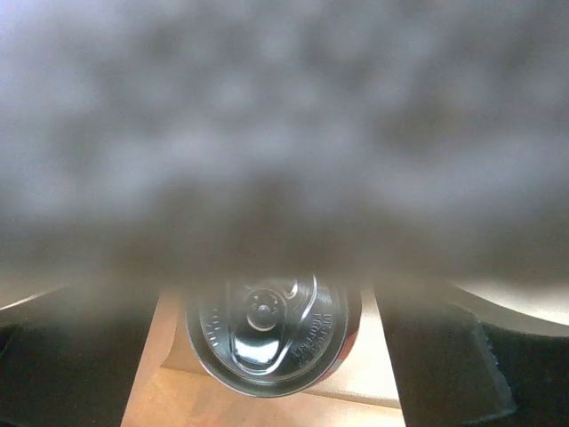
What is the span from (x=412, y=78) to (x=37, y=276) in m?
0.297

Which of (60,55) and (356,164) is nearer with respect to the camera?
(356,164)

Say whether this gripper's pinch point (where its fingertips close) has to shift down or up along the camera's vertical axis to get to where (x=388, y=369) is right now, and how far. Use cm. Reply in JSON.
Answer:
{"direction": "down", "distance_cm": 7.7}

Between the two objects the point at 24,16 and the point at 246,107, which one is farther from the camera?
the point at 24,16

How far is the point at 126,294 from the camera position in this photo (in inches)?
4.52

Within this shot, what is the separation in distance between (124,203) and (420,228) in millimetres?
201

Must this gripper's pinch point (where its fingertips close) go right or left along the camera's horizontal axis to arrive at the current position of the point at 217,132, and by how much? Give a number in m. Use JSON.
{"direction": "left", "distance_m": 0.039}

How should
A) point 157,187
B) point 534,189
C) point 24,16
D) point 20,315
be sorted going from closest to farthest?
1. point 20,315
2. point 534,189
3. point 157,187
4. point 24,16

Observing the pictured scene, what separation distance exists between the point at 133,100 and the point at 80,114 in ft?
0.143

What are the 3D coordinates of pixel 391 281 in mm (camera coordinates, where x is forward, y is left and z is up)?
(124, -40, -25)

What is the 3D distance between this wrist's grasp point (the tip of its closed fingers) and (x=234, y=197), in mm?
94

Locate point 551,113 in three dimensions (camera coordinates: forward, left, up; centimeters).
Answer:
(21.1, -16.6, 6.0)

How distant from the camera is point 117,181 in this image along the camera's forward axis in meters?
0.248

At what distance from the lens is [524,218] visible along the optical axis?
8.14 inches

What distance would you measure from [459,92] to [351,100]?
0.068 metres

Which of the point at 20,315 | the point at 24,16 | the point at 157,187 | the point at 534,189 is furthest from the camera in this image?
the point at 24,16

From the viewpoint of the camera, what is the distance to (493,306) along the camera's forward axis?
87 millimetres

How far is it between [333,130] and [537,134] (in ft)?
0.410

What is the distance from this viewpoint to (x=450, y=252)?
0.211 metres

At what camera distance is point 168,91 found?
248 millimetres

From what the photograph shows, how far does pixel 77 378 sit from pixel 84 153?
209 millimetres

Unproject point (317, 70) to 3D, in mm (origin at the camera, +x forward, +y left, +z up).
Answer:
(234, -24, 95)

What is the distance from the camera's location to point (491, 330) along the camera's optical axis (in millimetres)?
67

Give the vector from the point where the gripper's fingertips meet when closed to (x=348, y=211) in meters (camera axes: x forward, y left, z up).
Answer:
(0.073, -0.049, 0.019)

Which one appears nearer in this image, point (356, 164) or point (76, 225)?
point (356, 164)

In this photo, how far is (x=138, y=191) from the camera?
245 mm

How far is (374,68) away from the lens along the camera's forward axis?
22.9 centimetres
